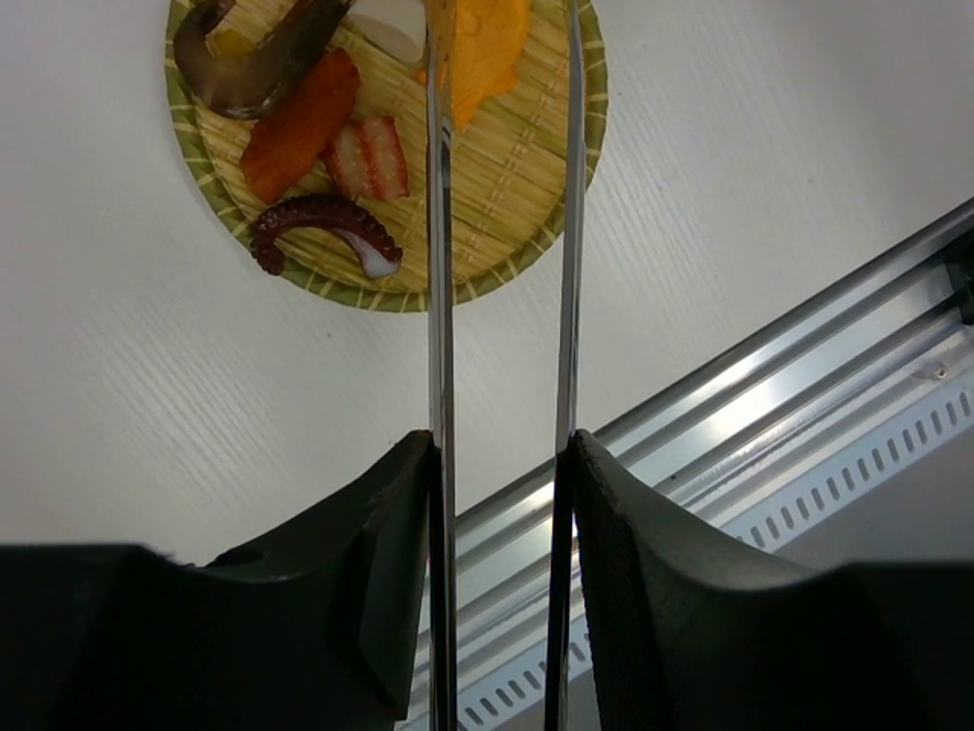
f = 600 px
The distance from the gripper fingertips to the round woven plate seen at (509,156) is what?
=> Estimated at 6.4 inches.
